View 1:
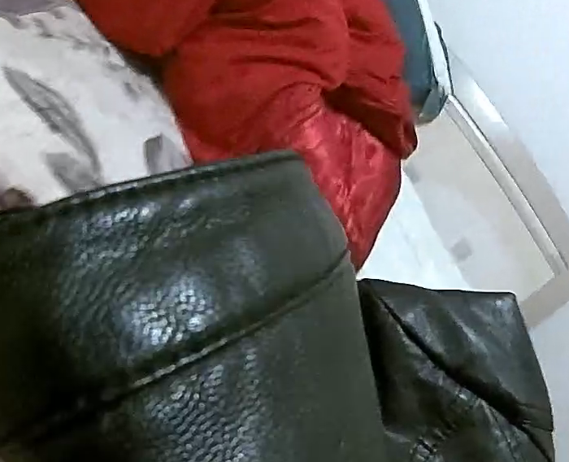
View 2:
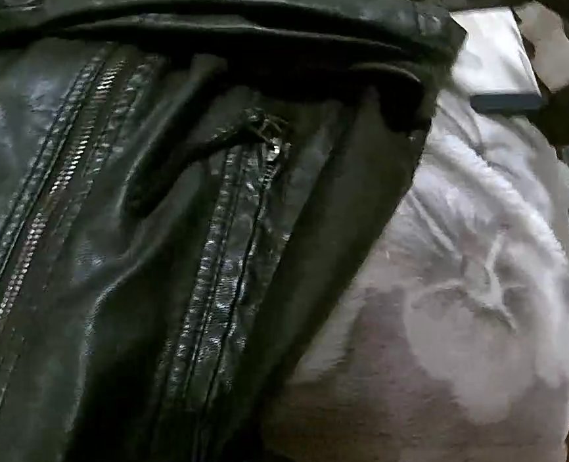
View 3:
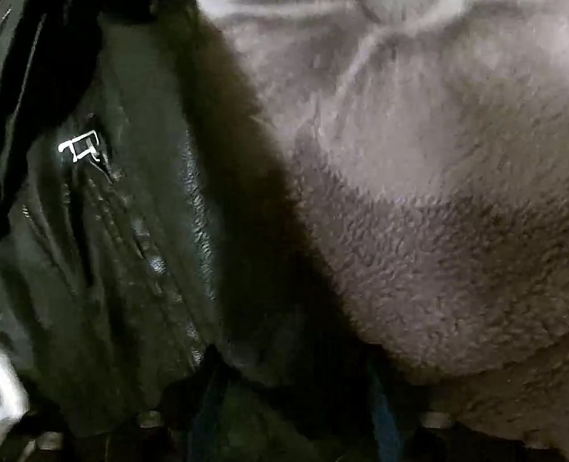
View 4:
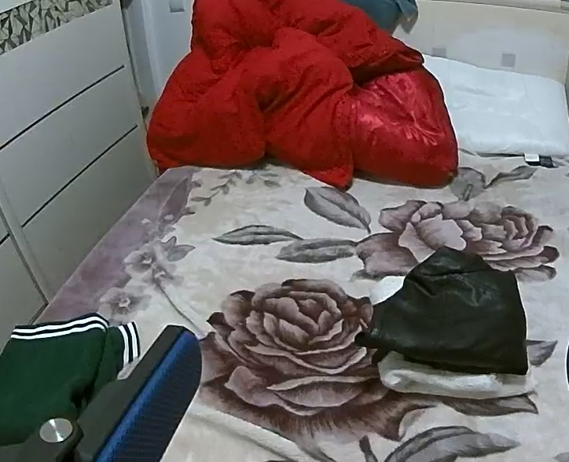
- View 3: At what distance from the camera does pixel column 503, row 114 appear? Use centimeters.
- About 8.4 centimetres.
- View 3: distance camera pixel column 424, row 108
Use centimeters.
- Roughly 9.5 centimetres.
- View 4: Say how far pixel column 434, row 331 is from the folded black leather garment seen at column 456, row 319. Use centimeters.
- Roughly 4.9 centimetres.
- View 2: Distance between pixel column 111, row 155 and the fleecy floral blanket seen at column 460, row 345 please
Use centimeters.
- ~15.8 centimetres
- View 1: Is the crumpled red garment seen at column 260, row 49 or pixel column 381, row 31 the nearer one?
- The crumpled red garment seen at column 260, row 49.
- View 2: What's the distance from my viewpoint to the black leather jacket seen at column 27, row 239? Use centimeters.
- Close to 11.7 centimetres.
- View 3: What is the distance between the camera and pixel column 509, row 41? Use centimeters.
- Depth: 7.8 centimetres.
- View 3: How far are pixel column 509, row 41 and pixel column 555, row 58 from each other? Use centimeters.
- 1.5 centimetres
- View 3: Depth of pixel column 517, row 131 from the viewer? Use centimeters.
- It's roughly 8.3 centimetres from the lens.
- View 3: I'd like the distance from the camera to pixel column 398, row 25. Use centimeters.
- The depth is 9.3 centimetres.
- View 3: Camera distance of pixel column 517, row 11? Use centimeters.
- It's roughly 7.4 centimetres from the lens.
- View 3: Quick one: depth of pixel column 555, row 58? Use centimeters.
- Roughly 7.2 centimetres.
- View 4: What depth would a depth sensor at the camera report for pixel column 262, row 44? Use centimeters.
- Roughly 157.1 centimetres from the viewpoint.
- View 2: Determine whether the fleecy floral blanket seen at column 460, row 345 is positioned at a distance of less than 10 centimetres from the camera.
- No.
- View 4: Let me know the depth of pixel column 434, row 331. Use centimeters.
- Approximately 79.3 centimetres.
